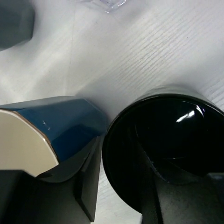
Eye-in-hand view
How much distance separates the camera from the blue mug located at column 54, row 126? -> 0.123 m
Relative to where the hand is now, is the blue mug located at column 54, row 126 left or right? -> Left
